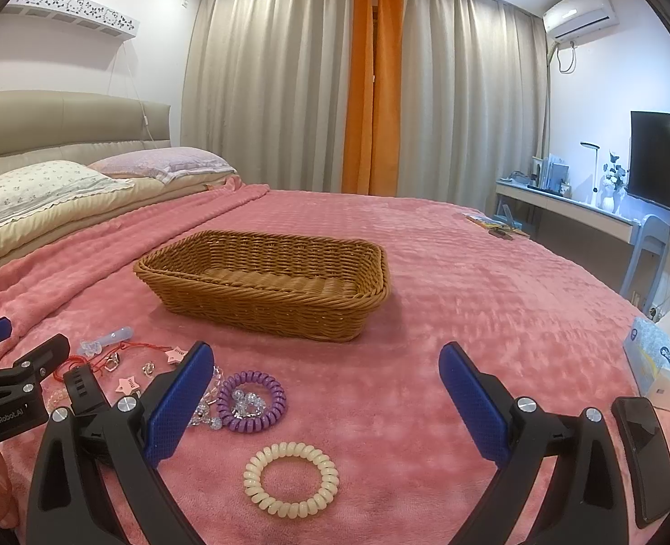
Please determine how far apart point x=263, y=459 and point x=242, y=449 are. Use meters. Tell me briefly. 0.018 m
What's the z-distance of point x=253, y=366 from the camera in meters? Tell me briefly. 0.230 m from the camera.
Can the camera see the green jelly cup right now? no
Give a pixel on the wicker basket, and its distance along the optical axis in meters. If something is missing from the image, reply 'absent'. x=266, y=288, 0.241 m
